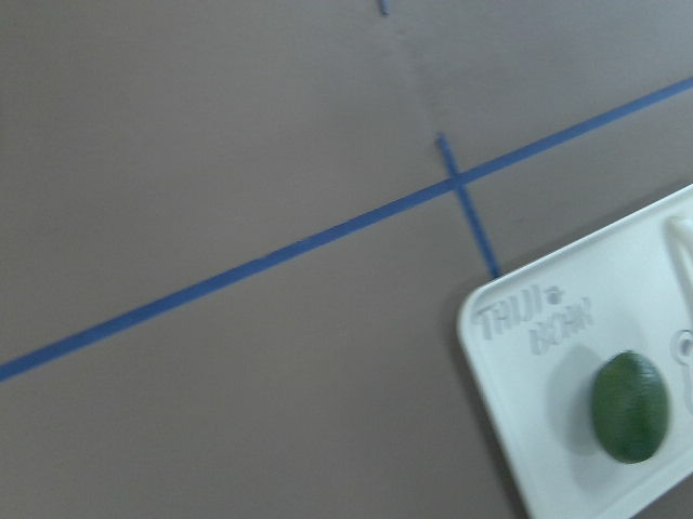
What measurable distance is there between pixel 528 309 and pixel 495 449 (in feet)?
0.355

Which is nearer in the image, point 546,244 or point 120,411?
point 120,411

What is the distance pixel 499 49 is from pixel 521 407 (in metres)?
0.286

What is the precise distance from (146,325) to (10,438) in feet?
0.297

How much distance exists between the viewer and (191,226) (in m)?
0.315

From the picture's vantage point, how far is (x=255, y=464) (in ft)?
1.032

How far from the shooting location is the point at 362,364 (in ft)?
1.131

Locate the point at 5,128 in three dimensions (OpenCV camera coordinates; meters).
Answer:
(-0.195, -0.077, 0.286)

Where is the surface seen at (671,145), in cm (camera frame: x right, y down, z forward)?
(30.3, -10.9, 46.8)

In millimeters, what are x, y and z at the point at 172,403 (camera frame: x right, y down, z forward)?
(-104, 85, 302)

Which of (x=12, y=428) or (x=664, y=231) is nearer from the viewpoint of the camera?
(x=12, y=428)

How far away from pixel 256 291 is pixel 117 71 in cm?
16.0

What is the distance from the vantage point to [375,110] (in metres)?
0.367

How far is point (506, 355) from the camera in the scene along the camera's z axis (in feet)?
1.253

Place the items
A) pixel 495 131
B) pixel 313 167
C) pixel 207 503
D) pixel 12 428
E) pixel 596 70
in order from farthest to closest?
pixel 596 70, pixel 495 131, pixel 313 167, pixel 207 503, pixel 12 428

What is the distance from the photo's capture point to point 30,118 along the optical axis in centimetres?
29.1

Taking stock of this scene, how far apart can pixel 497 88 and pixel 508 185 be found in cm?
8.0

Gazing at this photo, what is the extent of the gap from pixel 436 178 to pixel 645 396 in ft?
0.734

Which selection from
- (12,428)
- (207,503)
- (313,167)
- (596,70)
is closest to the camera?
(12,428)

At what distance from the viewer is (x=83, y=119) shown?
0.300 metres

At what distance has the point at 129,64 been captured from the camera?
31.3 cm

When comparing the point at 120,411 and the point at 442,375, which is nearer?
the point at 120,411

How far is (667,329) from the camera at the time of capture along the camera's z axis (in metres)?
0.439
